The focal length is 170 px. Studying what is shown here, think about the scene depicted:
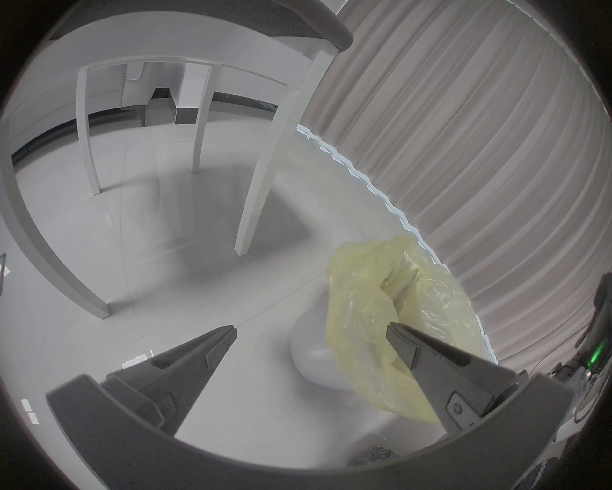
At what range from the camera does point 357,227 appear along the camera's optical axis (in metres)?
0.751

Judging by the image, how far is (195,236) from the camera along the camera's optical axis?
355 mm

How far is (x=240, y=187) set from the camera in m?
0.536

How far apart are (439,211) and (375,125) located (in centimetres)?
84.7

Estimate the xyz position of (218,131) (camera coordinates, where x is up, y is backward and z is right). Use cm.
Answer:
(64.4, -73.1, -50.1)

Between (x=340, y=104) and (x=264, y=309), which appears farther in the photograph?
(x=340, y=104)

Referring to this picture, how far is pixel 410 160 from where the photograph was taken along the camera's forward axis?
1039mm

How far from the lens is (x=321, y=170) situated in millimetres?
992

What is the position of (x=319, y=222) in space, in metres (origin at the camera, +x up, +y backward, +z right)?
(0.091, -0.625, 0.043)

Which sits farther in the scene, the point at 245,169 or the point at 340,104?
the point at 340,104

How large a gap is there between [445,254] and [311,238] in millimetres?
1147

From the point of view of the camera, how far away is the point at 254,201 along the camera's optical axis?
0.270 meters

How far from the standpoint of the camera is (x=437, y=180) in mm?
955

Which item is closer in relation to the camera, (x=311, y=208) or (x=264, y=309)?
(x=264, y=309)

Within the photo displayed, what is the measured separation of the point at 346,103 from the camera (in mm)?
1135

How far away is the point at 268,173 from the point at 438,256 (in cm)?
137.7

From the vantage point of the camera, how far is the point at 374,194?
1.233 m

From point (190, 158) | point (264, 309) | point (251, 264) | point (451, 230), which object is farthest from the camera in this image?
point (451, 230)

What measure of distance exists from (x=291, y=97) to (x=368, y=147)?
131.1cm

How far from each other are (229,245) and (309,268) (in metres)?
0.225

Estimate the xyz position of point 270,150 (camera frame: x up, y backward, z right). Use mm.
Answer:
(136, -209, -53)

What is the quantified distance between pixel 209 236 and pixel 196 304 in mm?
173

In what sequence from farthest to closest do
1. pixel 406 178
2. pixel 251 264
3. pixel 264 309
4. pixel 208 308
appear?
pixel 406 178, pixel 251 264, pixel 264 309, pixel 208 308
